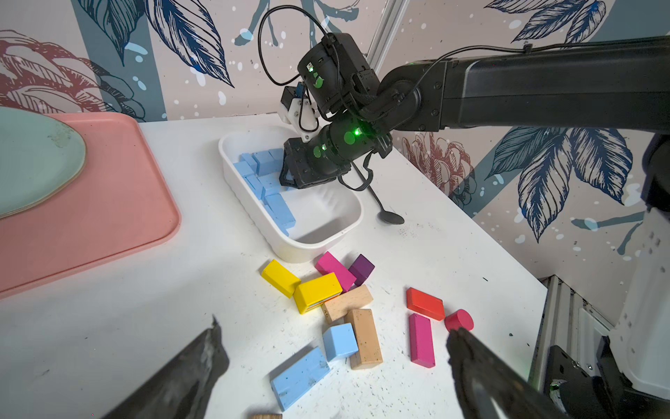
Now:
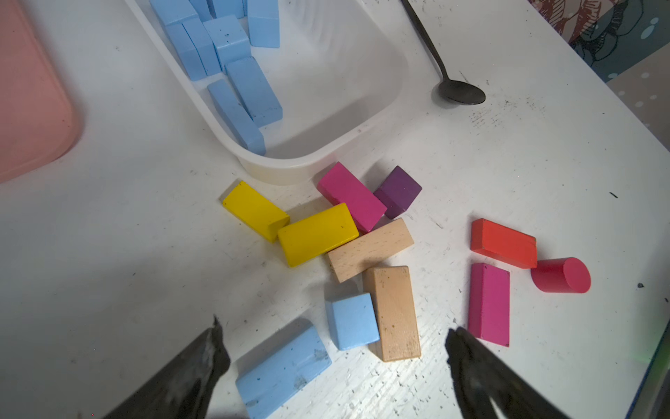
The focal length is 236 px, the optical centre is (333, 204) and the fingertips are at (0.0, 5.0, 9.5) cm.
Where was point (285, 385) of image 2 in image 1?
[303, 383]
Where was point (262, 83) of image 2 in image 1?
[285, 207]
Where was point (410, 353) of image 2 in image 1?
[376, 359]
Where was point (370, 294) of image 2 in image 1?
[351, 323]
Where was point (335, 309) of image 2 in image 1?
[331, 331]
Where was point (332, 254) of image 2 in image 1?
[327, 303]
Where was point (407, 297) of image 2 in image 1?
[372, 326]
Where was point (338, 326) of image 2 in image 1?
[334, 341]
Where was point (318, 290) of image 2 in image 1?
[318, 329]
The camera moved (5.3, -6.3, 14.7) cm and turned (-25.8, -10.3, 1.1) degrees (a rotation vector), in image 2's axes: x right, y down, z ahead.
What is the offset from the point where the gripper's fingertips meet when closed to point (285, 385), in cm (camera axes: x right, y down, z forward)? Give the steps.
Match in image 1: (303, 383)
Lens distortion: small
Without the rotation = (303, 383) rotated by (25.8, 10.3, -1.1) degrees = (350, 251)
Disparity in y = 251 - 385 = -134 px
Pixels from centre = 251 - 204 = 47 px
Depth = (focal length * move down - pixels from centre * move ahead) / disparity = (236 * (-6.3) - 47 * 14.7) / (-134) = (-1486.8 - 690.9) / (-134) = -2177.7 / (-134) = 16.3 cm
Right of the camera ~ -3.3 cm
Down from the camera ~ 11.7 cm
From the fingertips = (right, down, depth) - fingertips = (-3.3, 11.7, 16.3) - (0.0, 5.0, 9.5) = (-3.3, 6.7, 6.8) cm
Between the fingers? no
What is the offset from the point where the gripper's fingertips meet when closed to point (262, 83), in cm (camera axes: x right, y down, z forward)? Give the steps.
Match in image 1: (285, 207)
Lens distortion: small
Without the rotation = (285, 207) rotated by (25.8, 10.3, -1.1) degrees = (325, 95)
Disparity in x = 325 - 262 = 63 px
Pixels from centre = 325 - 333 = -8 px
Depth = (focal length * move right - pixels from centre * move ahead) / disparity = (236 * 5.3 - (-8) * 14.7) / 63 = (1250.8 - (-117.6)) / 63 = 1368.4 / 63 = 21.7 cm
Right of the camera ~ -6.5 cm
Down from the camera ~ -10.4 cm
From the fingertips = (right, down, depth) - fingertips = (-6.5, -10.4, 21.7) - (0.0, 5.0, 9.5) = (-6.5, -15.4, 12.2) cm
Between the fingers? no
